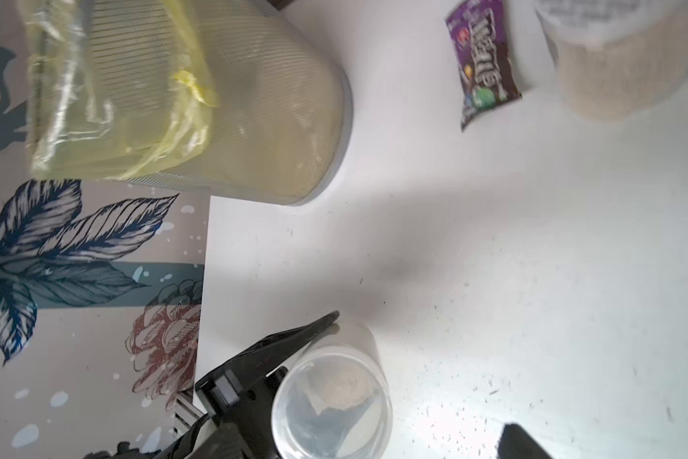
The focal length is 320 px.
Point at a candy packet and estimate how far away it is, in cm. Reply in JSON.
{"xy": [474, 22], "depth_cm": 31.6}
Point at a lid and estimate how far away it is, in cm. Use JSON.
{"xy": [596, 6], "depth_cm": 16.6}
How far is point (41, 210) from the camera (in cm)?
54.6
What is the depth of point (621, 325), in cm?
24.8
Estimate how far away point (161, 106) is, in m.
0.265
